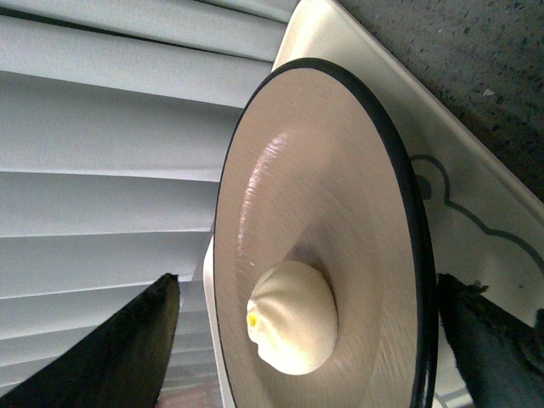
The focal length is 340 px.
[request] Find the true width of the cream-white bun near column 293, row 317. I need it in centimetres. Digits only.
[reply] 4.6
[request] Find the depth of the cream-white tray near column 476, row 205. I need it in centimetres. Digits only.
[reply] 12.6
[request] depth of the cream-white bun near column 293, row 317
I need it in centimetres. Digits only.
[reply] 16.1
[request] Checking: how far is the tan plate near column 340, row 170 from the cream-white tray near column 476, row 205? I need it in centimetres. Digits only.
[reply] 6.1
